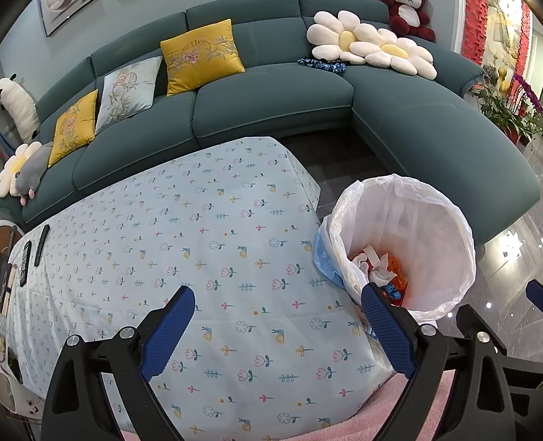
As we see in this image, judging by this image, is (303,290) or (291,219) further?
(291,219)

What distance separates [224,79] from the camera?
91.4 cm

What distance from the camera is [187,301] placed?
0.298 feet

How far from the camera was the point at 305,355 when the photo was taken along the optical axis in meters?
0.234

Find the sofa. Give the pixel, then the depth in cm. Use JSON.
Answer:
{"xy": [275, 97], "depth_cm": 78.3}

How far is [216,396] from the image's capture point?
21.0 cm

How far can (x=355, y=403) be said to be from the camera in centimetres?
18.6

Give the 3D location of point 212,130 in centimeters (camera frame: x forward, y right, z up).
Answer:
(79.5, -23.1, 35.3)

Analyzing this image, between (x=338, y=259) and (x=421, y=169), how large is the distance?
46.9cm

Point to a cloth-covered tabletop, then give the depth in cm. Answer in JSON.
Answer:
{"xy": [190, 248], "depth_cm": 34.8}

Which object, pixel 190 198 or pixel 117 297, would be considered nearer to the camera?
pixel 117 297

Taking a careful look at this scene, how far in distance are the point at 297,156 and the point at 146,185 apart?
0.809 meters

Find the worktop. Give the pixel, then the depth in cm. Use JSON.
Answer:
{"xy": [211, 241], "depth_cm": 35.1}

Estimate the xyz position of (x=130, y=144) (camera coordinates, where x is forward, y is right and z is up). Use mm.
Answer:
(768, -603, 327)

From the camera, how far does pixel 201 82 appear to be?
3.091ft

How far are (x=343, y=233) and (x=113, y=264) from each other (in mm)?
441

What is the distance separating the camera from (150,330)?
0.062m

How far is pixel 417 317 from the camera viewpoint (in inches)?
8.25

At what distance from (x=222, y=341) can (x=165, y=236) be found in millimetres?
214

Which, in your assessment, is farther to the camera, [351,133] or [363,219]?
[351,133]
